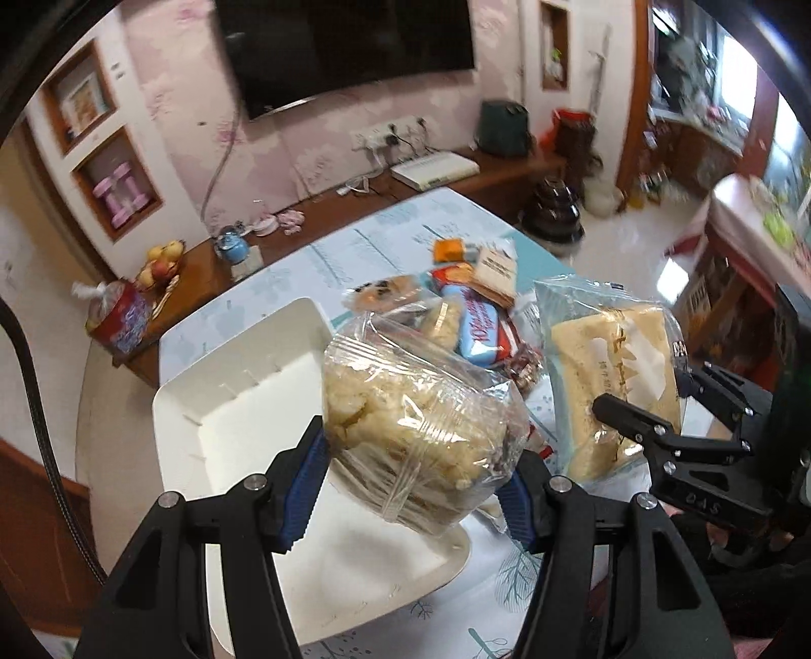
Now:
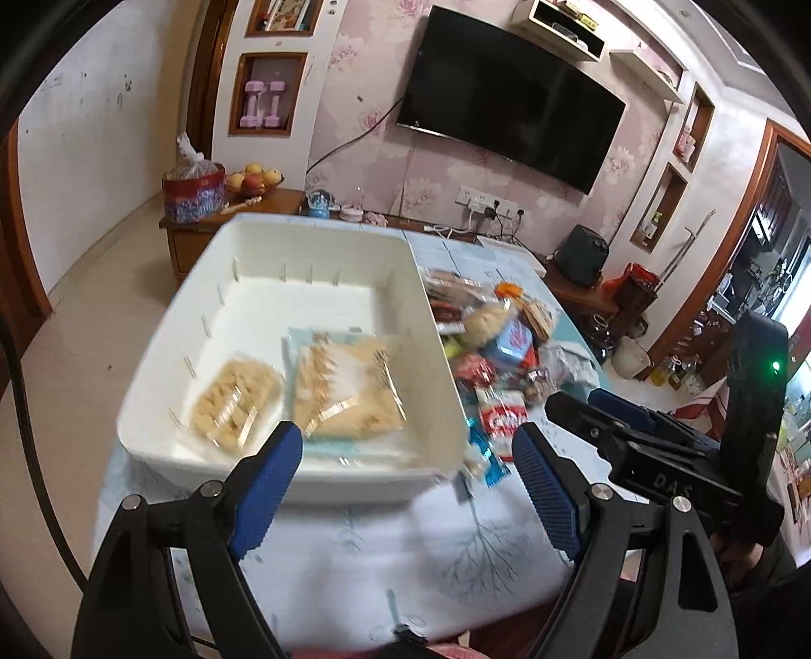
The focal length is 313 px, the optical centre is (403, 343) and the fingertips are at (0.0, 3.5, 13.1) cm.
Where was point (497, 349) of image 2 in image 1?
[464, 355]
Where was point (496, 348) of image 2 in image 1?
[463, 355]
